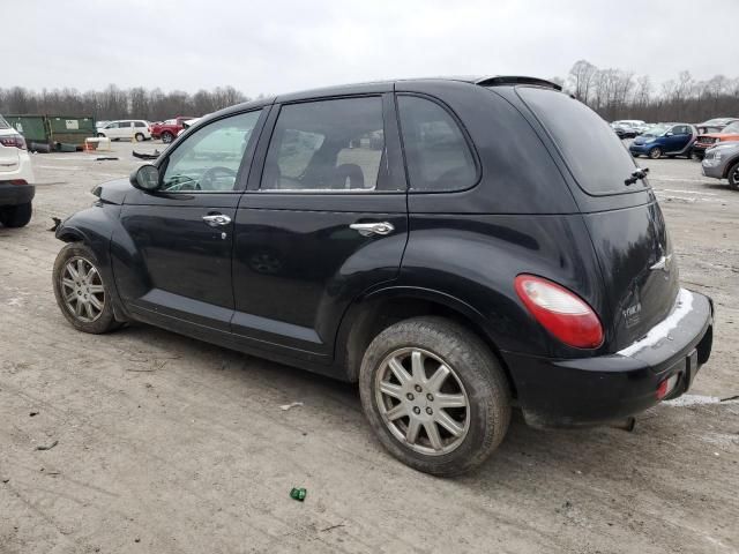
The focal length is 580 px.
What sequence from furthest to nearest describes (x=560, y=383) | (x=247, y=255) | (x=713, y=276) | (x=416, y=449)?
1. (x=713, y=276)
2. (x=247, y=255)
3. (x=416, y=449)
4. (x=560, y=383)

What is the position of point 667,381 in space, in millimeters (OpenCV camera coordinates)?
(1272, 445, 2469)

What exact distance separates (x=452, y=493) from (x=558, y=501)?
0.47m

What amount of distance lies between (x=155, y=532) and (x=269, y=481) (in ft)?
1.76

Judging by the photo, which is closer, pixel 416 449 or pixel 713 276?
pixel 416 449

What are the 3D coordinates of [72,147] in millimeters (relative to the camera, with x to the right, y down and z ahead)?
(-15664, -6844, 30516)

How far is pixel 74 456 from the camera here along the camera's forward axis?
288cm

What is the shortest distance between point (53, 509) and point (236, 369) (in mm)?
1562

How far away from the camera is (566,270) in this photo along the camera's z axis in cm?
233

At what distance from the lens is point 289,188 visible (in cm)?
323

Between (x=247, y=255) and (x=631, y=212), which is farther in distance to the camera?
(x=247, y=255)

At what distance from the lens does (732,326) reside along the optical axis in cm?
477

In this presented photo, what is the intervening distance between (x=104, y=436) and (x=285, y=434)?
955 millimetres

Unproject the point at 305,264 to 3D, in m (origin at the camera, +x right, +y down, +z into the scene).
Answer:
(-0.34, -0.06, 3.05)

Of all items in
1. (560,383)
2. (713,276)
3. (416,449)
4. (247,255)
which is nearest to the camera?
(560,383)

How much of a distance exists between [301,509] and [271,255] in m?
1.33

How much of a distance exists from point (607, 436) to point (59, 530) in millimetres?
2670

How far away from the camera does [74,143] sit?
3142 centimetres

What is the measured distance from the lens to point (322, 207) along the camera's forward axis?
3.00 m

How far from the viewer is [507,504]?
8.41ft

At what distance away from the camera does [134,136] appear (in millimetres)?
45312

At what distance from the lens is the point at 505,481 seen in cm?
273
